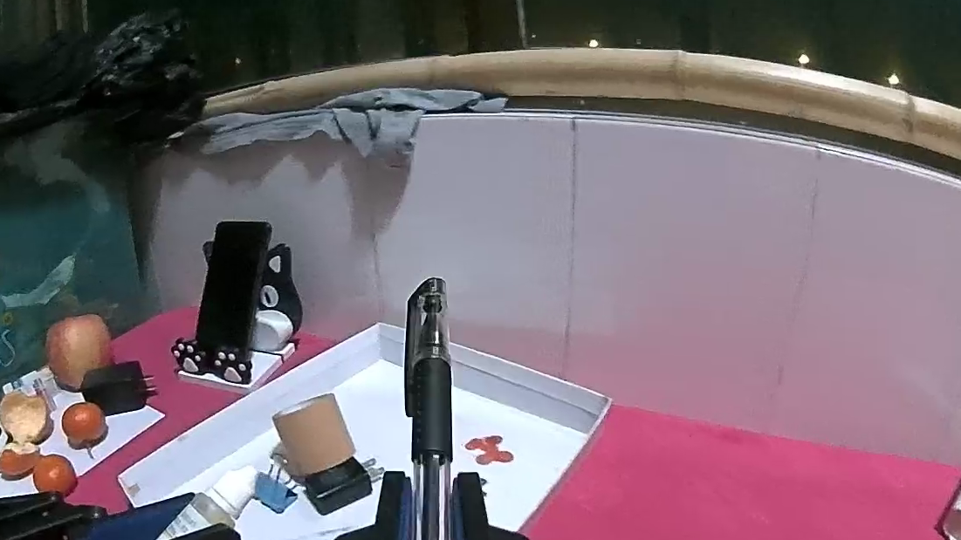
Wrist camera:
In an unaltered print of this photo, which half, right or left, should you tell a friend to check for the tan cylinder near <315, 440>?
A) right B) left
B)
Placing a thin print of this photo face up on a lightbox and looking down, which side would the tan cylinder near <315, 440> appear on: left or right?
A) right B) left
B)
